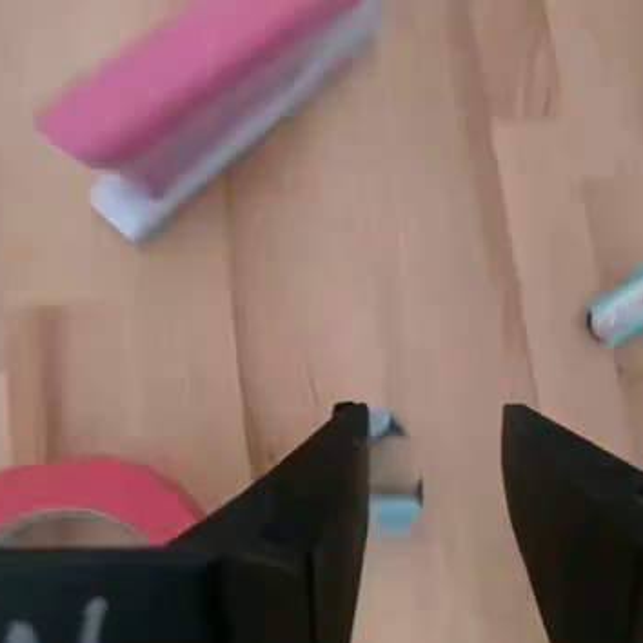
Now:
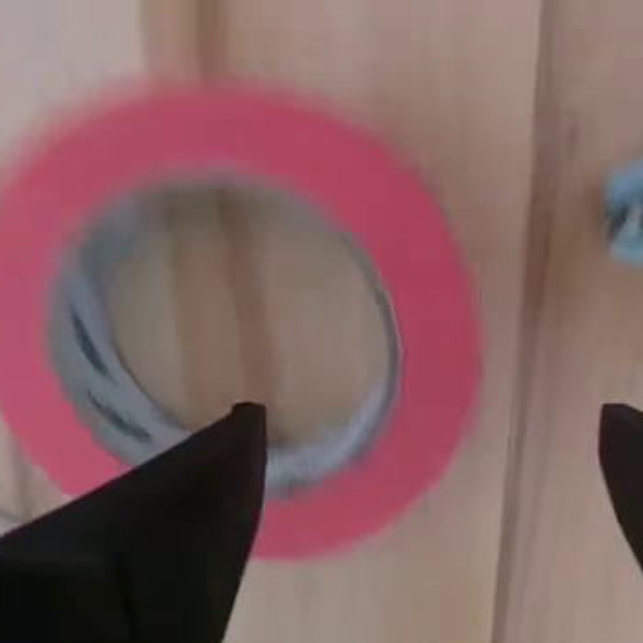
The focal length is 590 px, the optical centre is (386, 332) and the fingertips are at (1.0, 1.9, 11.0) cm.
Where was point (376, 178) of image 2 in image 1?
[154, 496]
